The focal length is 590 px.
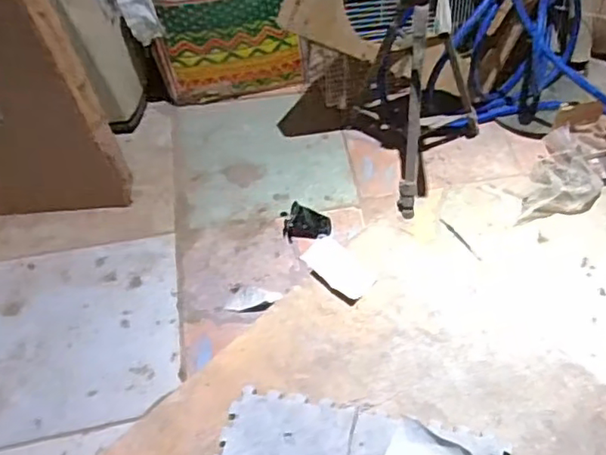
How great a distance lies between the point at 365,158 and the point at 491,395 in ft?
2.787

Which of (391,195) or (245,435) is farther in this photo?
(391,195)

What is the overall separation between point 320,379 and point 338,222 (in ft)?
2.161

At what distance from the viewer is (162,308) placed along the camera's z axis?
1.233 metres

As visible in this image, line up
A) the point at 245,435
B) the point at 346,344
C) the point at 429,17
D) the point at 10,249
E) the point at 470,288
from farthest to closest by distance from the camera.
the point at 10,249 → the point at 470,288 → the point at 429,17 → the point at 346,344 → the point at 245,435

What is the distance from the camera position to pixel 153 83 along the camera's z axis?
150.5cm

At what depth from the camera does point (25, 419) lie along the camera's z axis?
1.131 meters

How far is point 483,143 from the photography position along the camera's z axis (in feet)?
4.603

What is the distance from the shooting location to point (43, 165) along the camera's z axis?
1.322 meters

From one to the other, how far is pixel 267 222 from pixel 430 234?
357mm

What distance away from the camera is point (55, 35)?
1.105m

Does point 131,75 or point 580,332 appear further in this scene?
point 131,75

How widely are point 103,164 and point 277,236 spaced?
37.2 cm

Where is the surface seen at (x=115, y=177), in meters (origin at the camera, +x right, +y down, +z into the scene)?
(-0.374, -0.101, 1.342)

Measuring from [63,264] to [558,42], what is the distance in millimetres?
1263

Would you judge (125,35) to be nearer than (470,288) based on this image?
No

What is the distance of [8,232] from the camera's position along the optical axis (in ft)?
4.599

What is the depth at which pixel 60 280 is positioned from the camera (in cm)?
128.2

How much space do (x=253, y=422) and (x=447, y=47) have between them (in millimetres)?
865

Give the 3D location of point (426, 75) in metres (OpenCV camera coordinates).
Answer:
(0.268, -0.323, 1.254)

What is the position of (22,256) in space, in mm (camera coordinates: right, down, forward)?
(-542, 63, 1317)

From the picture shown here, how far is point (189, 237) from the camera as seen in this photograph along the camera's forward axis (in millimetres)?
1311

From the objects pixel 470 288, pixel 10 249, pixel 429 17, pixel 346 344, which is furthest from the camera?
pixel 10 249
